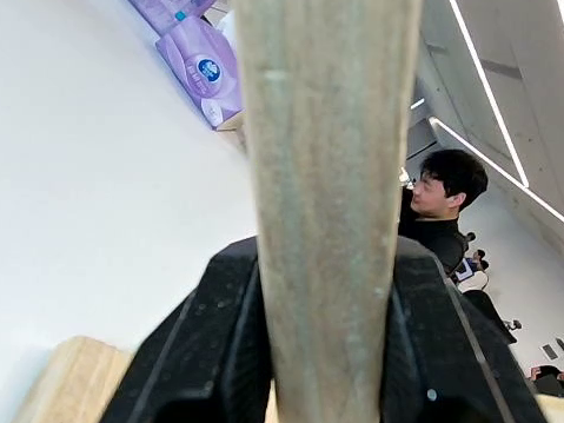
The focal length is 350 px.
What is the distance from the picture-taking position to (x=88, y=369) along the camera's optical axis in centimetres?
14.9

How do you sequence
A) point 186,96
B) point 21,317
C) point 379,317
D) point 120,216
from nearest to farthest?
point 379,317
point 21,317
point 120,216
point 186,96

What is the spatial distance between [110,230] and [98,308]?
0.178 feet

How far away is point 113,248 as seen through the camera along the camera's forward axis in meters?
0.225

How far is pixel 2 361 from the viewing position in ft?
0.485

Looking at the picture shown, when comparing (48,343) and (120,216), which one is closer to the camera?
(48,343)

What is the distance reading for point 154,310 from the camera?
224mm

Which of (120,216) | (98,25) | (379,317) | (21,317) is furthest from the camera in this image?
(98,25)

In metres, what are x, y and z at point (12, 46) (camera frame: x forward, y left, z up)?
(0.250, 0.172, 0.106)

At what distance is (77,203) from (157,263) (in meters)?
0.059

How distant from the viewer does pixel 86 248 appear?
0.210 m

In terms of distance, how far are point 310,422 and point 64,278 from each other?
6.44 inches

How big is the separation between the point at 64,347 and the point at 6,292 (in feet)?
0.115

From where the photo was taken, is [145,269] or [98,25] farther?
[98,25]

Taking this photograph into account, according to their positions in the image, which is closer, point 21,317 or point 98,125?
point 21,317

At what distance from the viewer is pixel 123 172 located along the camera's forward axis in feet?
0.890

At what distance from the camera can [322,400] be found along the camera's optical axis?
67mm

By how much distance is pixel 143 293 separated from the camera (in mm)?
223

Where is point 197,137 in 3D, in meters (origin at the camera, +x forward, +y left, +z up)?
(0.411, 0.093, 0.082)

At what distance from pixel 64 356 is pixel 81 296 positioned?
0.044 meters

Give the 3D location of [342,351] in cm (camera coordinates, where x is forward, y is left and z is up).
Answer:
(6.2, -1.1, -2.5)

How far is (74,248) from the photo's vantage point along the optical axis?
203 millimetres

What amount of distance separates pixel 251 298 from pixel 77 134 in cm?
24.0
